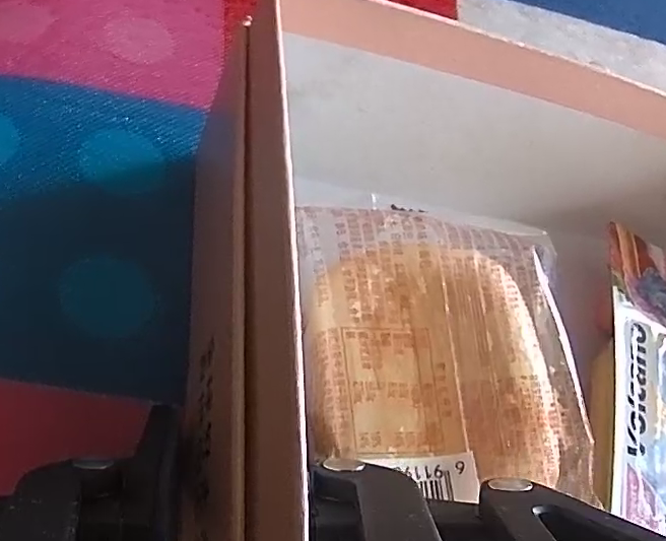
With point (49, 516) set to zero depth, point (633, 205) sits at 15.7 cm.
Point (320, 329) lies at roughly 15.8 cm from the camera.
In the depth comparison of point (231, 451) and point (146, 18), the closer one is point (231, 451).
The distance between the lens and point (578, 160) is 21.7 cm.
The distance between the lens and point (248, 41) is 15.6 cm.
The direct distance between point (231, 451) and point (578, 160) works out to 15.3 cm.
